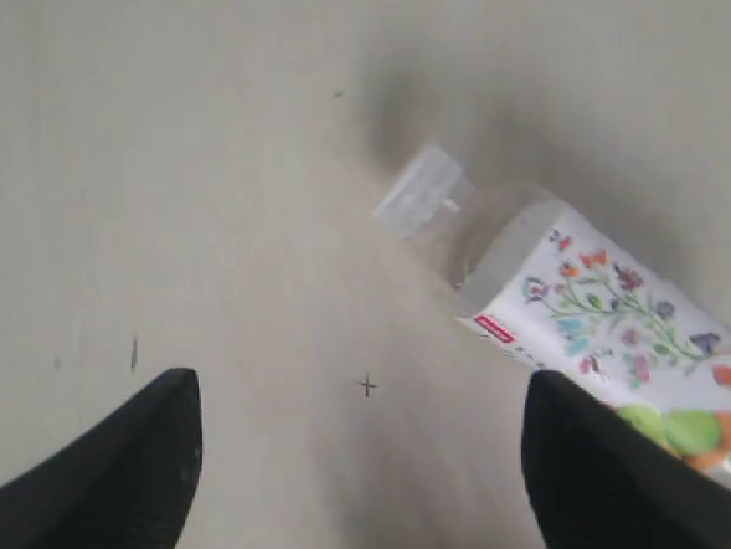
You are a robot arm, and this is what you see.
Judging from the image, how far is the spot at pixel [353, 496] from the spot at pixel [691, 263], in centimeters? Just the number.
20
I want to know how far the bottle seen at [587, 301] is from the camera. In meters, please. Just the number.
0.23
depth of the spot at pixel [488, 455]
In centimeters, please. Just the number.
29
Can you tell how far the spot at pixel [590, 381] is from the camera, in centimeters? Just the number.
24
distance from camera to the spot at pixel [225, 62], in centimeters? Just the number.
27
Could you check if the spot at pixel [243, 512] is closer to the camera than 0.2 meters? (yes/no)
no
